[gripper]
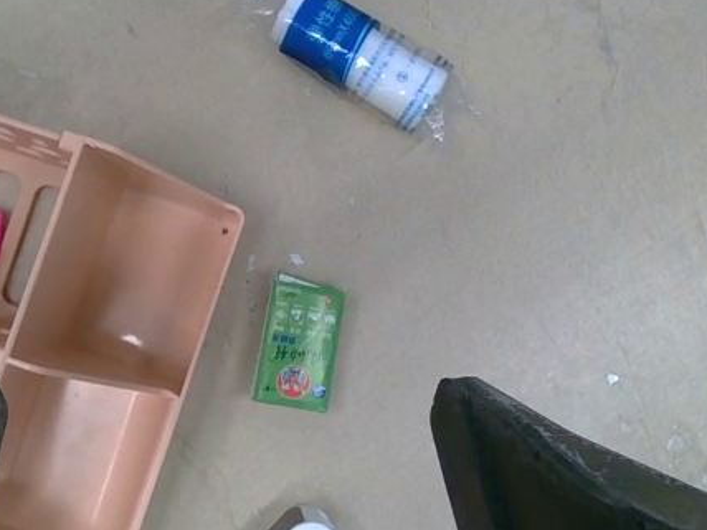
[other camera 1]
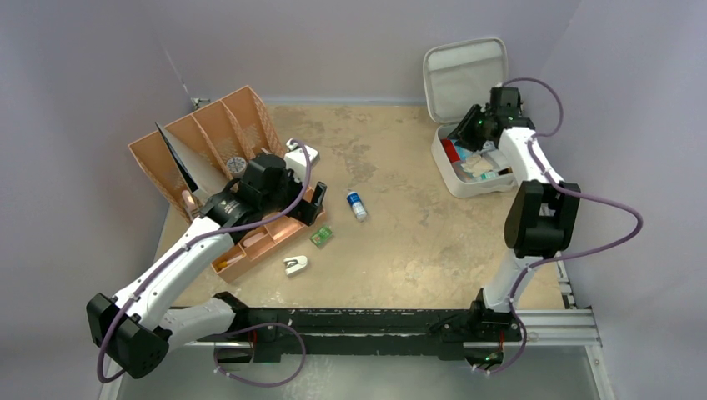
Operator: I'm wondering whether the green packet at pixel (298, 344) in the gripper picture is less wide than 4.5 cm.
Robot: yes
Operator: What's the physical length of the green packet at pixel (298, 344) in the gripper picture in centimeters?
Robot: 5.7 cm
